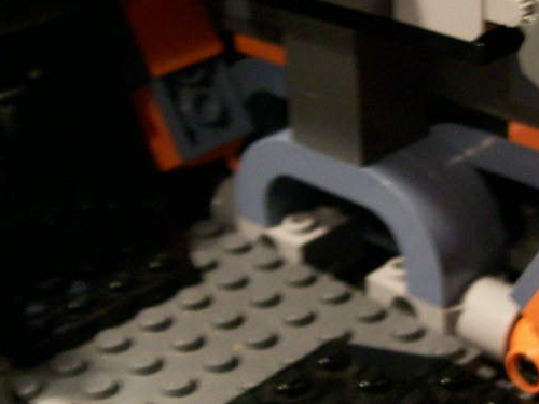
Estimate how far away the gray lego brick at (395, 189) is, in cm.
19.3
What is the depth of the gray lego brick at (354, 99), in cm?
18.3
